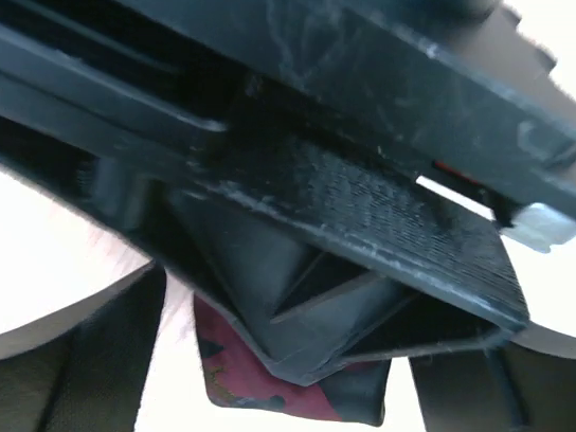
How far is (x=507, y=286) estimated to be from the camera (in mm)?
62

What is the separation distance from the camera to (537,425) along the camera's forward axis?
67 millimetres

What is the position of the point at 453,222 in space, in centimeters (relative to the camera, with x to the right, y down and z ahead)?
(2.7, 0.1, 6.6)

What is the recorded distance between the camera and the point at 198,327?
0.118 meters

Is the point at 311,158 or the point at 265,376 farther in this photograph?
the point at 265,376

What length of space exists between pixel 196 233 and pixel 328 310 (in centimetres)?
3.4

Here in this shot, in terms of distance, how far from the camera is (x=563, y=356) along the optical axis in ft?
0.204

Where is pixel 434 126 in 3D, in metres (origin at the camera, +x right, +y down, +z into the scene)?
(0.014, -0.009, 0.041)

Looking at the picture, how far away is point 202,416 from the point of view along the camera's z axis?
0.569 feet

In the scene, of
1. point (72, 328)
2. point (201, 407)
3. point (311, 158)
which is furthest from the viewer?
point (201, 407)

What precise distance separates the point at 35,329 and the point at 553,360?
0.094m

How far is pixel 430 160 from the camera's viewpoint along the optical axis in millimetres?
63

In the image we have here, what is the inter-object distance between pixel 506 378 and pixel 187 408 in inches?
5.41

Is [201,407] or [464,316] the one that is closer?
[464,316]

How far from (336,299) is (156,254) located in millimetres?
38

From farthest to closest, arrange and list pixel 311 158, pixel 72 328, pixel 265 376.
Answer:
pixel 265 376 → pixel 72 328 → pixel 311 158

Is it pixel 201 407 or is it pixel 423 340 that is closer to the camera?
pixel 423 340

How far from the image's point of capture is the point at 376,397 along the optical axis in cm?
12.3

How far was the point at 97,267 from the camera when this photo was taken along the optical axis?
0.161 m

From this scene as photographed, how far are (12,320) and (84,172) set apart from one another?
0.479ft

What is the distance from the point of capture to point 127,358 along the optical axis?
4.29 inches

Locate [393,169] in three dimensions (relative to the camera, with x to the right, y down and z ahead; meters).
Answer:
(0.017, -0.008, 0.068)

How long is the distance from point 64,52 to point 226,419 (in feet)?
0.546
